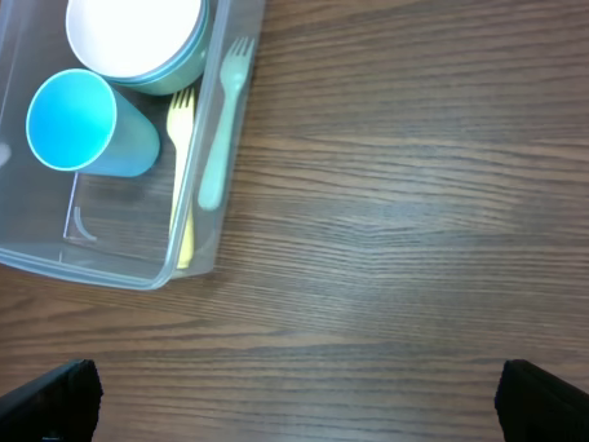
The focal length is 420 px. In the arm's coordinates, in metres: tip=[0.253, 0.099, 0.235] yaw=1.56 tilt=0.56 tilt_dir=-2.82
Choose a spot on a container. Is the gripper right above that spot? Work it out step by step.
Container: pixel (72, 226)
Where the gripper would land: (354, 304)
Error right in the image ≈ -0.266 m
Error up in the image ≈ 0.067 m
Image right, in the arm's axes = (cos(yaw), sin(yaw)) = (cos(1.56), sin(1.56)) = (0.011, 1.000)
Image up, in the arm's axes = (-sin(yaw), cos(yaw)) = (-1.000, 0.011)
Move = error right · image right + error up · image up = -0.266 · (0.011, 1.000) + 0.067 · (-1.000, 0.011) = (-0.070, -0.265) m
New position = tip + move = (0.253, 0.099) + (-0.070, -0.265) = (0.183, -0.166) m
Length of the move = √((-0.070)² + (-0.265)²) = 0.274 m
Lined up (within 0.02 m)? 0.274 ≥ 0.02, so no
